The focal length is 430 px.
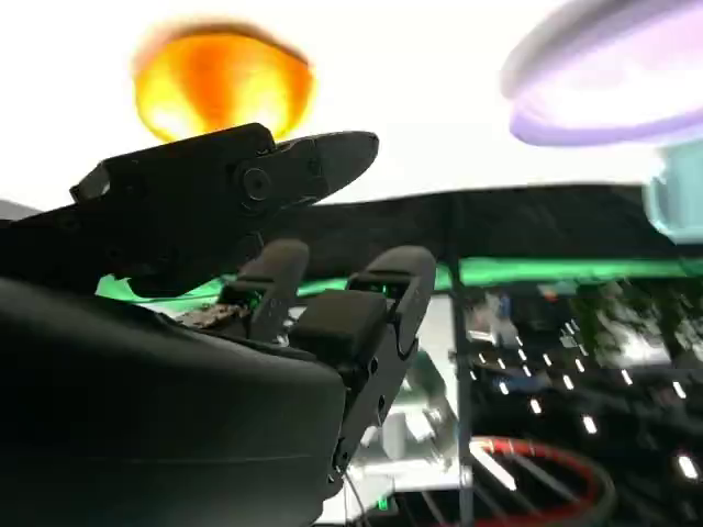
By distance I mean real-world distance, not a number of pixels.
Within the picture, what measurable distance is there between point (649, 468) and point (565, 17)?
4568mm

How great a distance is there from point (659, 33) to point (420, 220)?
25.24 inches

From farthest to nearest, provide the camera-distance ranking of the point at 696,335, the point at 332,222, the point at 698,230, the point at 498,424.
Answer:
the point at 498,424, the point at 696,335, the point at 332,222, the point at 698,230

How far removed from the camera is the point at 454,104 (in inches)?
12.04

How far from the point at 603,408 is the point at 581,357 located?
0.490 m

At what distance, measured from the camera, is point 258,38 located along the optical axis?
8.55 inches

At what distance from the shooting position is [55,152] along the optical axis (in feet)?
1.120

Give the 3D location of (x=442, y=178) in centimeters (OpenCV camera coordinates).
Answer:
(10.5, -10.4, 50.0)

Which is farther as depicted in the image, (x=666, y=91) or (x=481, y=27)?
(x=666, y=91)

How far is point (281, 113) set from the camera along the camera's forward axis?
253 millimetres

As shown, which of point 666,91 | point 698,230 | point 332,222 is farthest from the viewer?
point 332,222

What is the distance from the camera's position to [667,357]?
11.992 feet

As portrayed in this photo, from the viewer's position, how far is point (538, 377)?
431.5 centimetres

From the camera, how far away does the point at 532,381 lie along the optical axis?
4.359 meters

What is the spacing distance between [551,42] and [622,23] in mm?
44

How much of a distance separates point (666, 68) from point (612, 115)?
5.9cm

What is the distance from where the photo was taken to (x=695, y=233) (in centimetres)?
42.4

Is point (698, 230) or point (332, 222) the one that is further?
point (332, 222)

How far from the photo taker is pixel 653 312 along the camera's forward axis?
12.293 feet

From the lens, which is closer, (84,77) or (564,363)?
(84,77)

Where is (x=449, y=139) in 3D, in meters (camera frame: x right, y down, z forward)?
(0.086, -0.112, 0.376)

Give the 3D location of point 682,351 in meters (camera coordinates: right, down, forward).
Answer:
(2.786, 0.712, 3.588)

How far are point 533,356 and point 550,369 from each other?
203 millimetres
